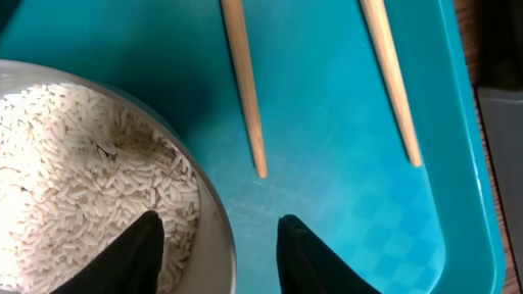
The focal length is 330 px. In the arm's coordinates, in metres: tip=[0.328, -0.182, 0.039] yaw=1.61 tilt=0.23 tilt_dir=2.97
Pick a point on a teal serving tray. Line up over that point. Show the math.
Teal serving tray: pixel (333, 193)
Going straight down, the gripper lands at: (216, 194)
Offset right in the picture ≈ 0.051 m
Offset up in the picture ≈ -0.012 m
Picture right, in the arm's axes = (cos(yaw), sin(yaw)) = (cos(1.61), sin(1.61)) = (-0.039, 0.999)
Picture up, in the arm's axes = (-sin(yaw), cos(yaw)) = (-0.999, -0.039)
Move = offset right · picture right + offset up · picture up = 0.051 · (-0.039, 0.999) + (-0.012) · (-0.999, -0.039) = (0.010, 0.051) m
New position = tip + move = (0.328, -0.182) + (0.010, 0.051) = (0.338, -0.131) m
Length of the move = √(0.010² + 0.051²) = 0.052 m
Lined up to begin with (within 0.02 m)? 0.052 ≥ 0.02, so no
